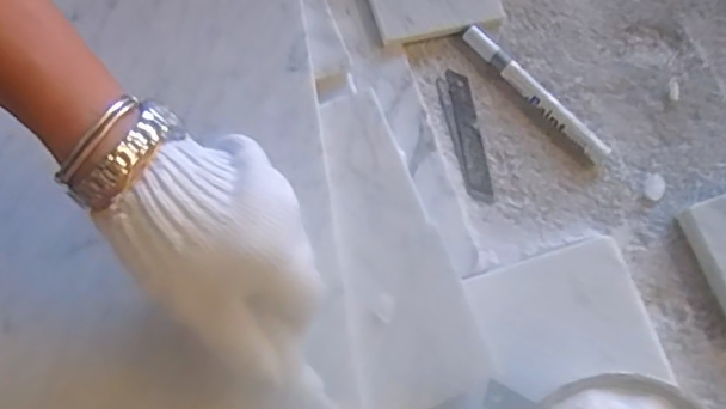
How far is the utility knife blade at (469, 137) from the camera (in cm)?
52.4
